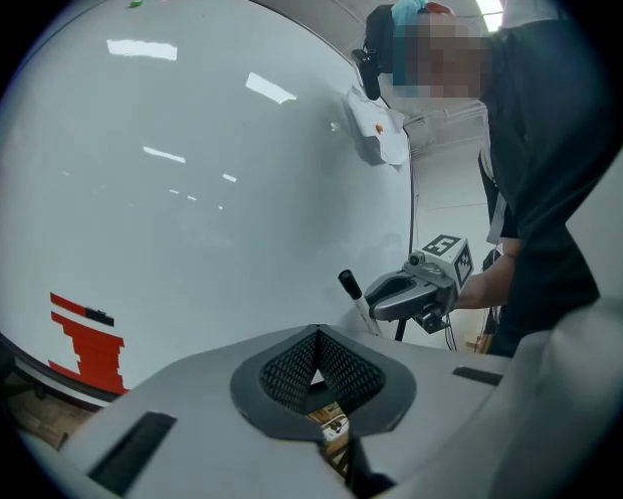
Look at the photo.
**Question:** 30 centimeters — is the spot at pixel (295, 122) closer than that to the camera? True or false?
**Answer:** True.

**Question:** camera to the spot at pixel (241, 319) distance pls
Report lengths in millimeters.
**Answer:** Roughly 153 millimeters.

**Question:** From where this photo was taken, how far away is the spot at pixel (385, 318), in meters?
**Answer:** Roughly 0.175 meters.

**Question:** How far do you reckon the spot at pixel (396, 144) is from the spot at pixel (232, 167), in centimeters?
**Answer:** Roughly 50.5 centimeters.

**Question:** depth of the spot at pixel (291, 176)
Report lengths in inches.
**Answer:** Roughly 7.6 inches.

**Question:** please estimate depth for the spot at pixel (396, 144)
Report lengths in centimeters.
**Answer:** Roughly 39.4 centimeters.

